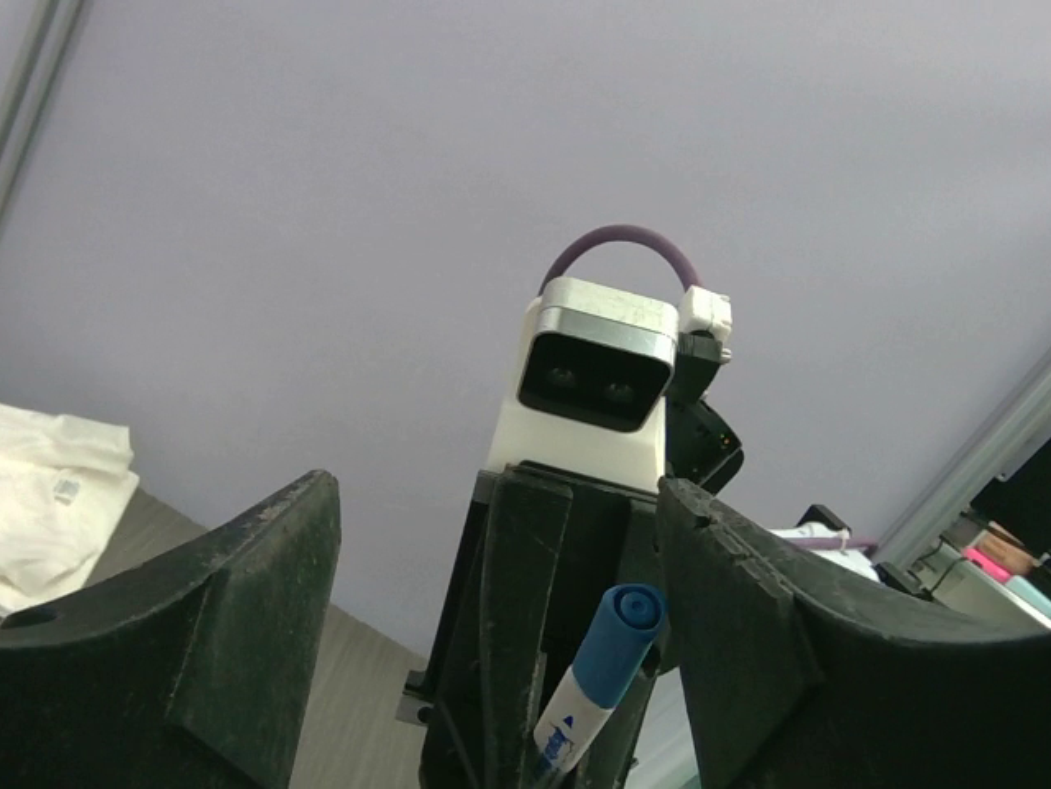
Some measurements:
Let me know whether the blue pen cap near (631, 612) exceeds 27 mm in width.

No

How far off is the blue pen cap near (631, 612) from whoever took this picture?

Its depth is about 0.14 m.

